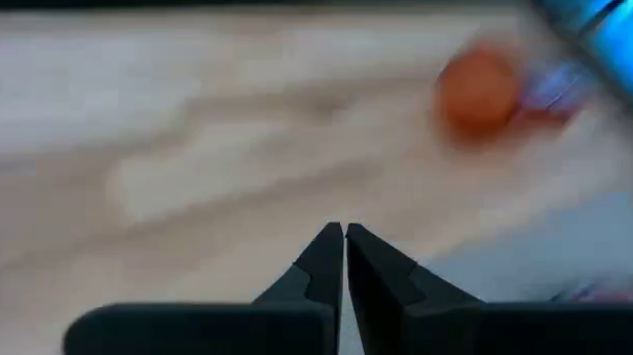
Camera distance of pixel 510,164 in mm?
375 mm.

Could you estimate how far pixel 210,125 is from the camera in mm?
255 mm.

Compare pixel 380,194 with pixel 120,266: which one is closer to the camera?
Pixel 120,266.

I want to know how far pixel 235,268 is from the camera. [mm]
206 mm.

